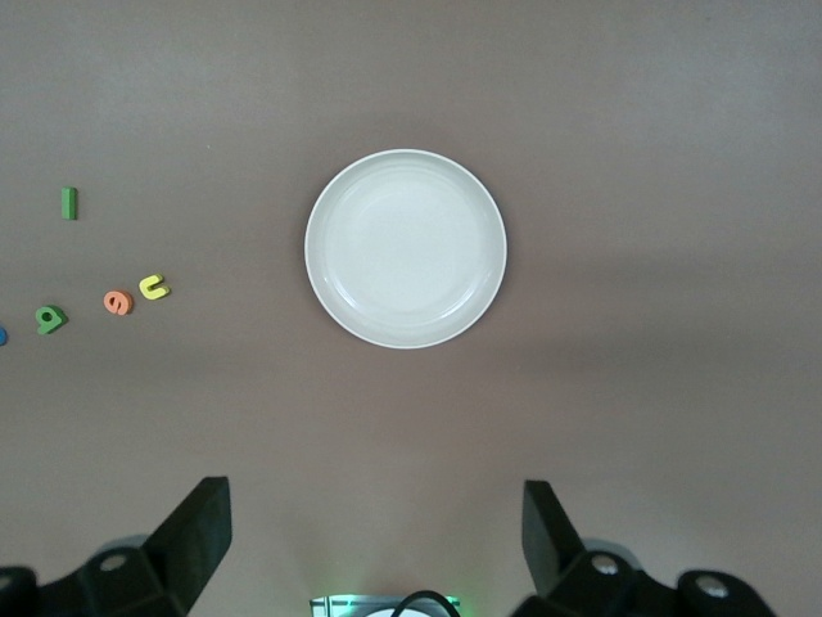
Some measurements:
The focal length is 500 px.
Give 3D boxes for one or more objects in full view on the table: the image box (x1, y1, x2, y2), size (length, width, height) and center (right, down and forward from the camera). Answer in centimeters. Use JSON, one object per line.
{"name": "white plate", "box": [304, 149, 506, 348], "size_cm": [19.3, 19.2, 1.9], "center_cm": [-0.4, -5.7, 50.4]}

